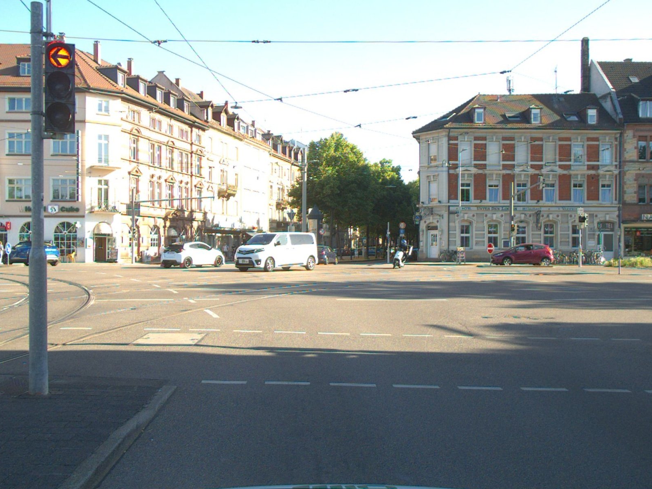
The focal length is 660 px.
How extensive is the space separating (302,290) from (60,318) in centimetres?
858

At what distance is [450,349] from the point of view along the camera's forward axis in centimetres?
949

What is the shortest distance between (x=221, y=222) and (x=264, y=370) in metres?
71.4

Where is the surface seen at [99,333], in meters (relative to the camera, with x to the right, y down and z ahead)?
(-3.50, 1.31, 10.08)

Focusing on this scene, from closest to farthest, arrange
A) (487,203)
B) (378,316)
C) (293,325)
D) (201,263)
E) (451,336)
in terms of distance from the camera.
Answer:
(451,336) → (293,325) → (378,316) → (201,263) → (487,203)

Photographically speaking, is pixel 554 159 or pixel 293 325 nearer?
pixel 293 325

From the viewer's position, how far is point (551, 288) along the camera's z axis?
21195 mm

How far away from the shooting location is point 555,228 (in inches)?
2314

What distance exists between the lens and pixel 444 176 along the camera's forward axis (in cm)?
5820

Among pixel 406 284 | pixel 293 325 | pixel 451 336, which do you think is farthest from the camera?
pixel 406 284

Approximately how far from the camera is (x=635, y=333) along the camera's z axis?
11.6 metres

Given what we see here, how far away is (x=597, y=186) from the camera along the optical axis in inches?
2311

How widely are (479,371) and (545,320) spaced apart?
5.75 metres

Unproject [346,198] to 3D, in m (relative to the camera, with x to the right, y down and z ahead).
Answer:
(2.19, -4.57, 69.03)

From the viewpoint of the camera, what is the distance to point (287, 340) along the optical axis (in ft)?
32.2

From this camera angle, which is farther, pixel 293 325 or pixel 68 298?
pixel 68 298

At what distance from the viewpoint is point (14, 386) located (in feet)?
21.2

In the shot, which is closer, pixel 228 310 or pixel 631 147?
pixel 228 310

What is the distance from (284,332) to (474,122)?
167 feet

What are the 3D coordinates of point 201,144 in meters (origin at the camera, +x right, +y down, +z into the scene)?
(-14.31, -10.88, 74.97)

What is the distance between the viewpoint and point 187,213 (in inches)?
2841

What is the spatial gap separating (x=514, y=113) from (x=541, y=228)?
10.3m

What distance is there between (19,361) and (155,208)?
194 feet
